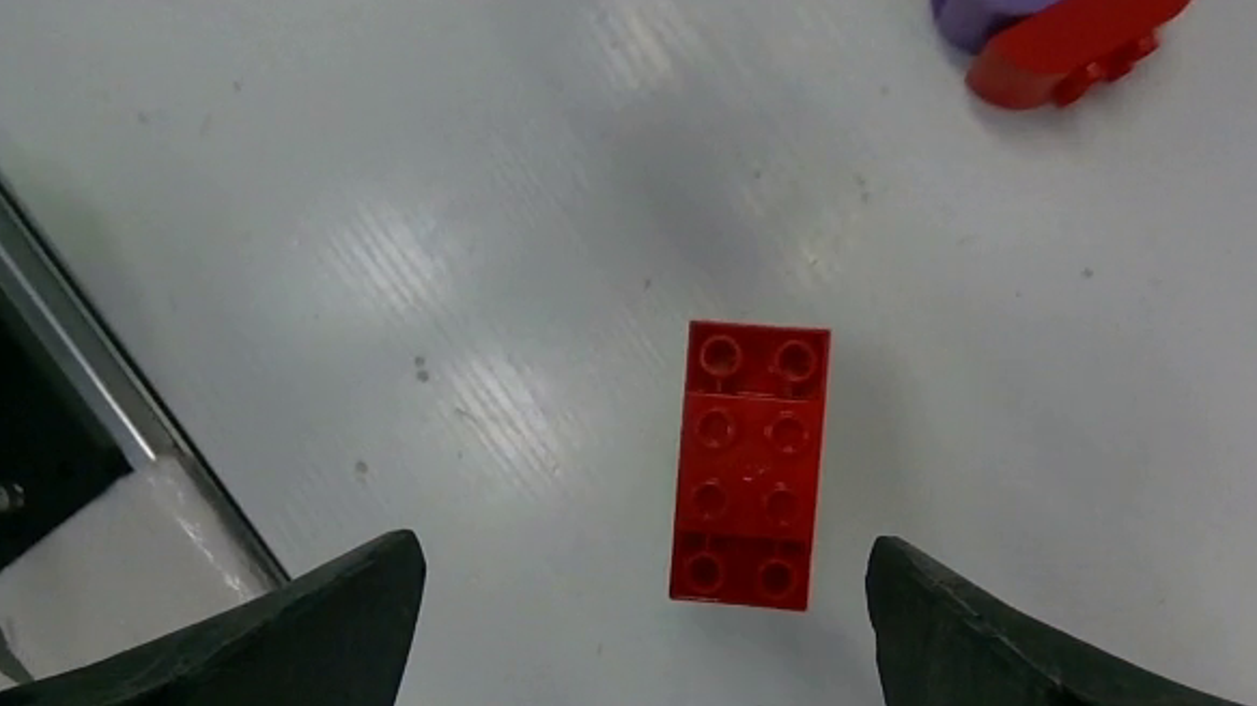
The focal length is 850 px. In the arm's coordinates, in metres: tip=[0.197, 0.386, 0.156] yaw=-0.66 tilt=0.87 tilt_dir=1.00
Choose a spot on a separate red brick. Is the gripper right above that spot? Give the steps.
Separate red brick: at (752, 463)
Spot straight below the gripper: (667, 529)
Error right in the picture ~ 0.019 m
Error up in the picture ~ 0.015 m
Picture right, in the arm's axes = (cos(yaw), sin(yaw)) = (cos(-0.66), sin(-0.66)) = (0.790, -0.613)
Picture up, in the arm's axes = (-sin(yaw), cos(yaw)) = (0.613, 0.790)
Move = error right * picture right + error up * picture up = 0.019 * (0.790, -0.613) + 0.015 * (0.613, 0.790) = (0.024, 0.000) m
New position = tip + move = (0.197, 0.386) + (0.024, 0.000) = (0.221, 0.386) m
Distance to move = sqrt(0.024**2 + 0.000**2) = 0.024 m
Lined up (within 0.02 m)? 0.024 >= 0.02, so no
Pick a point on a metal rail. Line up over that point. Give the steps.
Metal rail: at (67, 319)
Spot straight below the gripper: (667, 529)
Error right in the picture ~ -0.224 m
Error up in the picture ~ 0.063 m
Picture right, in the arm's axes = (cos(yaw), sin(yaw)) = (cos(-0.66), sin(-0.66)) = (0.790, -0.613)
Picture up, in the arm's axes = (-sin(yaw), cos(yaw)) = (0.613, 0.790)
Move = error right * picture right + error up * picture up = -0.224 * (0.790, -0.613) + 0.063 * (0.613, 0.790) = (-0.138, 0.187) m
New position = tip + move = (0.197, 0.386) + (-0.138, 0.187) = (0.059, 0.573) m
Distance to move = sqrt((-0.138)**2 + 0.187**2) = 0.232 m
Lined up already (within 0.02 m)? 0.232 >= 0.02, so no
